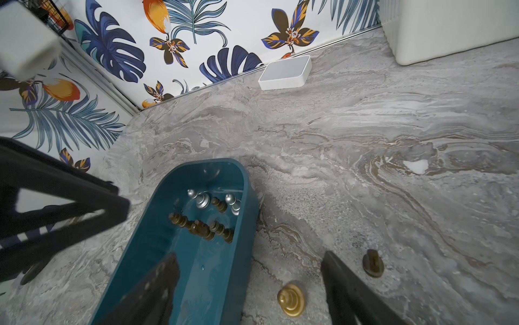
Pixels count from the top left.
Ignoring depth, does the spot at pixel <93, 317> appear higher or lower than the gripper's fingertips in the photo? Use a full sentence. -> In the photo, the spot at pixel <93, 317> appears lower than the gripper's fingertips.
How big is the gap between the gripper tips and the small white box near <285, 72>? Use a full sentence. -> Measured at the fingertips, my distance to the small white box near <285, 72> is 14.8in.
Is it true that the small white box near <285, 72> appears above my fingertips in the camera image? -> Yes.
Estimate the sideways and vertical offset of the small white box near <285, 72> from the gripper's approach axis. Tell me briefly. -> Go 2.7in right and 2.7in up.
